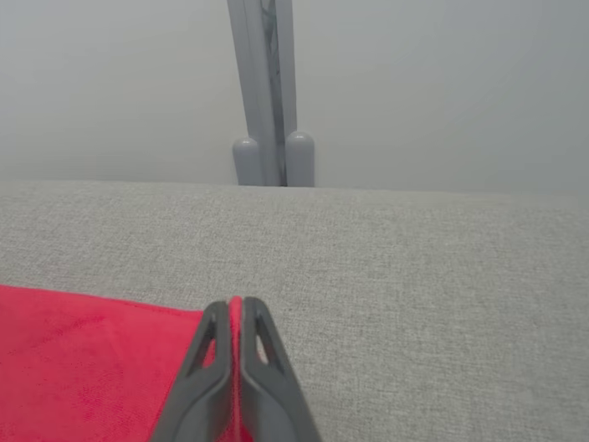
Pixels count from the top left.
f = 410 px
<question>hey which is further back, the spot at column 193, row 201 or the spot at column 374, row 126</question>
<answer>The spot at column 374, row 126.</answer>
<question>hey which is further back, the spot at column 439, row 50 or the spot at column 455, row 387</question>
<answer>The spot at column 439, row 50.</answer>
<question>hey which is further back, the spot at column 33, row 95 or the spot at column 313, row 0</question>
<answer>The spot at column 33, row 95.</answer>
<question>Please tell me the depth of the spot at column 81, row 3 as seen from the camera. Round it.</question>
<answer>Roughly 49 cm.</answer>
<question>The spot at column 193, row 201 from the spot at column 439, row 50, distance? Round it.</question>
<answer>Roughly 34 cm.</answer>
<question>I'd like to know the distance between the spot at column 33, row 95 and the spot at column 313, row 0. Round it.</question>
<answer>Roughly 41 cm.</answer>
<question>The spot at column 81, row 3 and the spot at column 374, row 126: distance? Round it.</question>
<answer>Roughly 39 cm.</answer>
